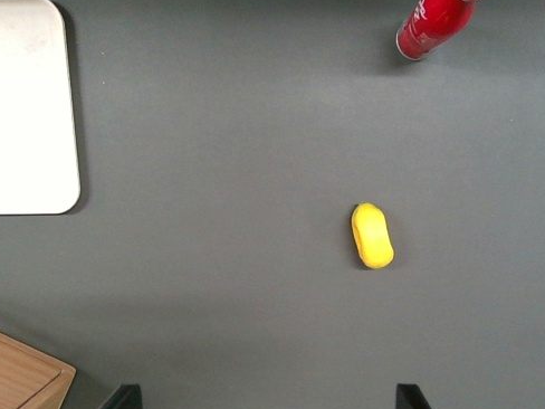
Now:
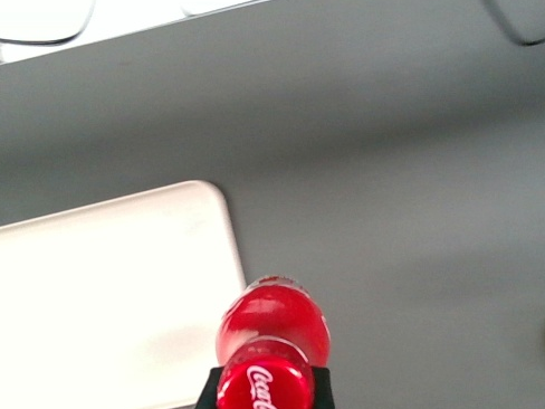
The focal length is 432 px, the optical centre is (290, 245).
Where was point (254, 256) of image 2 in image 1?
[87, 86]
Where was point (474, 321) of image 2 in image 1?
[281, 192]
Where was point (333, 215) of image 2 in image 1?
[168, 62]
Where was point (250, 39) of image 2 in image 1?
out of view
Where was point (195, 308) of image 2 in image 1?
[25, 124]
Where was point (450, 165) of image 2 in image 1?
[286, 39]
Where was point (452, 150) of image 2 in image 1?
[291, 24]
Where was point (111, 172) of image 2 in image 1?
out of view
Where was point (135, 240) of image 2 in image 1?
out of view
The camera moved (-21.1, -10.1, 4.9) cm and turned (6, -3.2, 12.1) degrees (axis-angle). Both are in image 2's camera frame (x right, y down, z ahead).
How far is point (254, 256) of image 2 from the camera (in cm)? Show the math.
In image 1: (87, 86)
Lens distortion: small
With the camera's turn undone = (87, 86) rotated by (-6, 3.2, -12.1) degrees = (98, 179)
Shift in x = 98 − 254 = -156 px
Pixels from centre = 98 − 290 = -192 px
Depth = (focal length × move right − pixels from centre × move ahead) / shift = (432 × (-21.1) − (-192) × 4.9) / (-156) = (-9115.2 − (-940.8)) / (-156) = -8174.4 / (-156) = 52.4 cm
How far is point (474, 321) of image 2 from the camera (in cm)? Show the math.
In image 1: (281, 192)
Lens distortion: small
With the camera's turn undone = (281, 192) rotated by (-6, 3.2, -12.1) degrees = (299, 238)
Shift in x = 299 − 474 = -175 px
Pixels from centre = 299 − 290 = 9 px
Depth = (focal length × move right − pixels from centre × move ahead) / shift = (432 × (-21.1) − 9 × 4.9) / (-175) = (-9115.2 − 44.1) / (-175) = -9159.3 / (-175) = 52.3 cm
